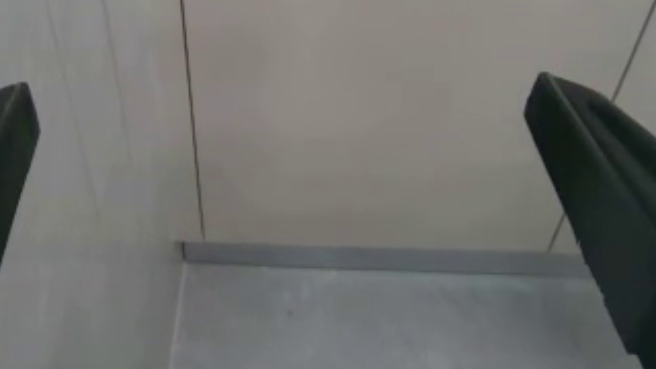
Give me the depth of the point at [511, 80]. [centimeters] 64.6
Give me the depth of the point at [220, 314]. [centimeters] 83.9
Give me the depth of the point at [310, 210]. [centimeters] 76.4
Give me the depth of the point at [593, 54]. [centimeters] 63.1
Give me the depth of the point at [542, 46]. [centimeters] 62.0
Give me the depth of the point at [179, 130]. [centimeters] 65.8
